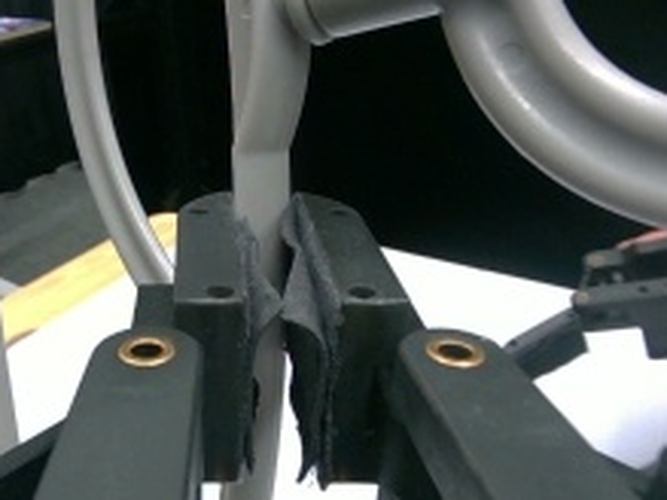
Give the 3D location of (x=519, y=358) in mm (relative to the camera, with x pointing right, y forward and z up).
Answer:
(81, 310, -49)

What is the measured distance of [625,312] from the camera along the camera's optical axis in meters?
0.30

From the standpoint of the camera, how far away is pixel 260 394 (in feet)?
0.33

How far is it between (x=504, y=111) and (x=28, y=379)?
0.42m

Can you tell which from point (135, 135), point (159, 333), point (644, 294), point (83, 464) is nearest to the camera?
point (83, 464)

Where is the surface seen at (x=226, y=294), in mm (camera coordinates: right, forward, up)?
(-14, 83, -6)

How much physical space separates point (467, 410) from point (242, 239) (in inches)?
1.72

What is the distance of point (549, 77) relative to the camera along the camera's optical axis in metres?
0.09

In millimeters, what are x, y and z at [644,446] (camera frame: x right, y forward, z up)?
(168, 393, -109)

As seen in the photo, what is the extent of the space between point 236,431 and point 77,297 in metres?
0.51

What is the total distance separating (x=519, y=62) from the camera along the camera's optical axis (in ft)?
0.28

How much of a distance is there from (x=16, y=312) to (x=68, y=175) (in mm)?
2044

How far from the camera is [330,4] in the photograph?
95 mm

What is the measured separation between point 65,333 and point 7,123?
1.89 meters

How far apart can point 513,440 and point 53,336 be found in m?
0.47

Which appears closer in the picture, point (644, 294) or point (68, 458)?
point (68, 458)

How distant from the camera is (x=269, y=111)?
0.334 feet

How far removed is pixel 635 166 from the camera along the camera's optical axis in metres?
0.08

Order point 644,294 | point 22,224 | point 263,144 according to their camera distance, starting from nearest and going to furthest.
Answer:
point 263,144 < point 644,294 < point 22,224

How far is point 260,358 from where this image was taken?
3.98 inches

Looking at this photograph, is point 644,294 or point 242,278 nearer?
point 242,278

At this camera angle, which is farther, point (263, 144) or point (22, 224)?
point (22, 224)

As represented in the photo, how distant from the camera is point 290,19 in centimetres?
9.9
